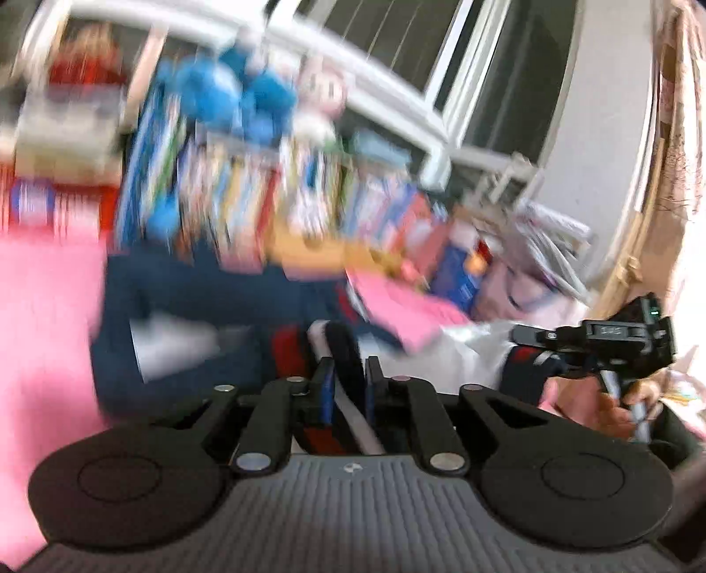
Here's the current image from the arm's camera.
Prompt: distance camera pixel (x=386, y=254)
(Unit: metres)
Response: roughly 0.993 m

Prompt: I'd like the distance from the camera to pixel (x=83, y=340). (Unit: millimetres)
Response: roughly 259 mm

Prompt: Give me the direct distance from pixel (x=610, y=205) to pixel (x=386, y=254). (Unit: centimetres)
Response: roughly 70.3 cm

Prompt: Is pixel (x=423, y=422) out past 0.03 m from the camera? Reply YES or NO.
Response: YES

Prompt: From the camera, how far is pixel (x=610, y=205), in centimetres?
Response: roughly 70.0 cm

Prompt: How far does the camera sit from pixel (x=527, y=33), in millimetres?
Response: roughly 1027 mm

